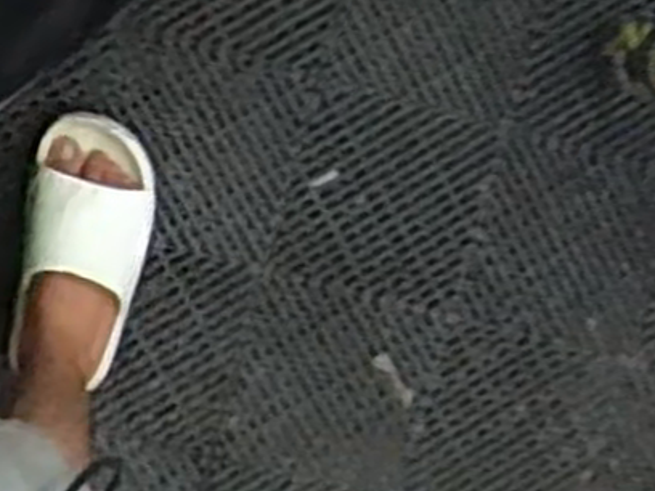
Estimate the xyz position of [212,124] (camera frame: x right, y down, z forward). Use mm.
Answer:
(-109, -115, 1184)

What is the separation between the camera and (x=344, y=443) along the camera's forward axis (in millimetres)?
1261

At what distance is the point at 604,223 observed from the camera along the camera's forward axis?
1.230m

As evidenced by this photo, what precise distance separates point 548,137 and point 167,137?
36.5 centimetres

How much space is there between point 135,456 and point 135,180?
28.2 cm

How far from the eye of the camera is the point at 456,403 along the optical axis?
126.3 centimetres

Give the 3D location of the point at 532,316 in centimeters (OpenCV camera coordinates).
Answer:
(20.1, 7.0, 124.0)

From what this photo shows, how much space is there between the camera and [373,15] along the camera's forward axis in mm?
1172

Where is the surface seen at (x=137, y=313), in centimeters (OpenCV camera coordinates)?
(-18.5, 6.6, 121.6)

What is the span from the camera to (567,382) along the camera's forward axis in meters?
1.259

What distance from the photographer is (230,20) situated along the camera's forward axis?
116.1 cm

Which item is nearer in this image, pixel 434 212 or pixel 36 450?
pixel 36 450

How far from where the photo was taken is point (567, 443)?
4.165 ft

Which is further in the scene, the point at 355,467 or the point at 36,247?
the point at 355,467

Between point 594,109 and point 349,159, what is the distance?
0.241 m

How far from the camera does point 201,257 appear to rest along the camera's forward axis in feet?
3.972

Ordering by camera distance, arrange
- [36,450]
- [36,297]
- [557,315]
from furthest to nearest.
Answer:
[557,315] > [36,297] > [36,450]

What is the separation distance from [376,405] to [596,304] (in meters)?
0.239

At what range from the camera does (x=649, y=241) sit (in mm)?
1233

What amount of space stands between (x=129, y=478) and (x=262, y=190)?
0.317m

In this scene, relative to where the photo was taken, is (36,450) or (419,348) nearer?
(36,450)

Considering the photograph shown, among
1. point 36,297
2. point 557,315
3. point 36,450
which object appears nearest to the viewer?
point 36,450

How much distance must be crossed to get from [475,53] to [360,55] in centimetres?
10.9
